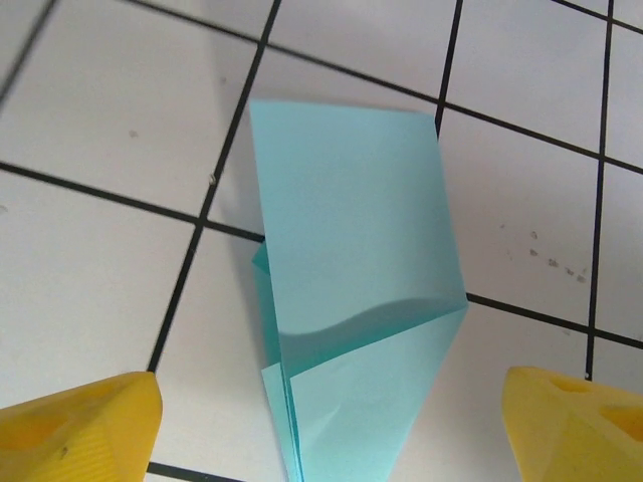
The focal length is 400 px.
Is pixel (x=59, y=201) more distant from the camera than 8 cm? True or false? true
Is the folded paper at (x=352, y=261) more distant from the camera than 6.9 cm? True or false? true
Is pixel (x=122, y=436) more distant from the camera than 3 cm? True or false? true
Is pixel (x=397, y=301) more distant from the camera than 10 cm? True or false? true
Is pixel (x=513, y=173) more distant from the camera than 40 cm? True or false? false
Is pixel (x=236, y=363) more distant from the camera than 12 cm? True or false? true
